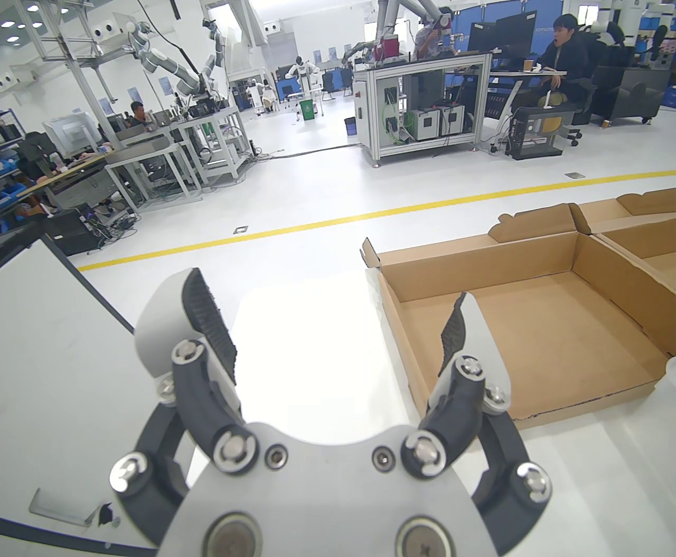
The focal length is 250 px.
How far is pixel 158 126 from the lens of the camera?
3328mm

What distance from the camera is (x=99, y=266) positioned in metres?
2.301

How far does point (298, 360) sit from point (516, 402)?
26.5cm

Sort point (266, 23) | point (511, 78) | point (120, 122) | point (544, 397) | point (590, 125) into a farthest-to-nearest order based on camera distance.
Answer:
point (266, 23) > point (120, 122) > point (590, 125) > point (511, 78) > point (544, 397)

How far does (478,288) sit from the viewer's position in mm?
394

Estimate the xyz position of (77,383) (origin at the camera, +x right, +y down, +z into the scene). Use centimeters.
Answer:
(-44.7, 18.1, 41.6)

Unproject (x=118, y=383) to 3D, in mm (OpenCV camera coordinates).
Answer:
(-429, 207, 489)

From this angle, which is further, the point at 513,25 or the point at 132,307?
the point at 513,25

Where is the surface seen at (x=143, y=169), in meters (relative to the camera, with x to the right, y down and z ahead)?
(-2.707, -1.643, 3.545)

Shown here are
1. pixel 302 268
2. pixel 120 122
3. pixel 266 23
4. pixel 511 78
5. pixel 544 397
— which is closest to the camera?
pixel 544 397

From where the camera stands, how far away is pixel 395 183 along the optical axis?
248.6cm

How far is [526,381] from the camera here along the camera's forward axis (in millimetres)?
276

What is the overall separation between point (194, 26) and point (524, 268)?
6.076 meters

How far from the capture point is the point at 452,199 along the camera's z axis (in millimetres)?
2066

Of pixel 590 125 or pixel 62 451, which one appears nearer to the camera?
pixel 62 451

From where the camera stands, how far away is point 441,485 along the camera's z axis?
0.179 feet

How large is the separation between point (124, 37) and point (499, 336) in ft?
16.126

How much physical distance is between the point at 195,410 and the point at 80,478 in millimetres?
588

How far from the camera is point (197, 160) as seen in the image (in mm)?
3338

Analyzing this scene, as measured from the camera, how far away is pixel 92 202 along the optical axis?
2.988 meters

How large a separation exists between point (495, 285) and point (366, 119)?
3056 mm

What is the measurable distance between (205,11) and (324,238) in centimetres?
412.6

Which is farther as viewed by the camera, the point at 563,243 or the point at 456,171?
the point at 456,171
